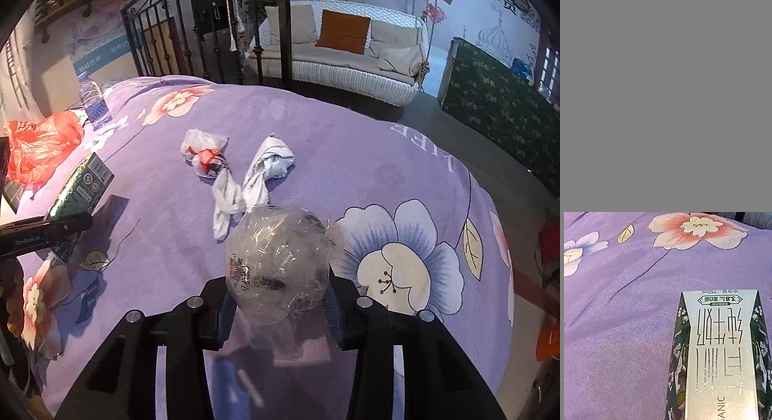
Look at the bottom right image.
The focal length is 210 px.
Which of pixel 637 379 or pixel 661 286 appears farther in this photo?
pixel 661 286

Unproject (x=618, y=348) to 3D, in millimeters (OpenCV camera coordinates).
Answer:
(-45, 27, 178)

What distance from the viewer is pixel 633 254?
27.9cm

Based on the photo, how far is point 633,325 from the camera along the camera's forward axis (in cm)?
19.5

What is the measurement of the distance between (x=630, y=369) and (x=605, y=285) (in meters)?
0.12

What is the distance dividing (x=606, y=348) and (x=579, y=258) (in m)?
0.19

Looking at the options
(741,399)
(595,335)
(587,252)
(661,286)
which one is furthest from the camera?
(587,252)

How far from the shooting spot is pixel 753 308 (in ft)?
0.33

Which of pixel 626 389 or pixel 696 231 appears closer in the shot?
pixel 626 389

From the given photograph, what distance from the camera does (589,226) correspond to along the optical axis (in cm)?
37.3

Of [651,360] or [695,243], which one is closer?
[651,360]

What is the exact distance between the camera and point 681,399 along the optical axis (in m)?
0.08

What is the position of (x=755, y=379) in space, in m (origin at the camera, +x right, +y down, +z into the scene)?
(0.036, 0.026, 0.076)

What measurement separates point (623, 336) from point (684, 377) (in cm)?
11.4

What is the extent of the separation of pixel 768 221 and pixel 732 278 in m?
1.04

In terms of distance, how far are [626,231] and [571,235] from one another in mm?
127

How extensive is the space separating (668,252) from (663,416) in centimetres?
20.5

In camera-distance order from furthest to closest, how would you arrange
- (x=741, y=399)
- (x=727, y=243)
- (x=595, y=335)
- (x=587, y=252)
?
(x=587, y=252)
(x=727, y=243)
(x=595, y=335)
(x=741, y=399)

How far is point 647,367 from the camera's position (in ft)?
0.54

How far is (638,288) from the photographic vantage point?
229mm

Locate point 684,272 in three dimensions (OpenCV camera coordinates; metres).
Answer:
(0.018, -0.051, 0.242)

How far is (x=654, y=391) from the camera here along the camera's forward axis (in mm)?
151

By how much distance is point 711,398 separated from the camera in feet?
0.25
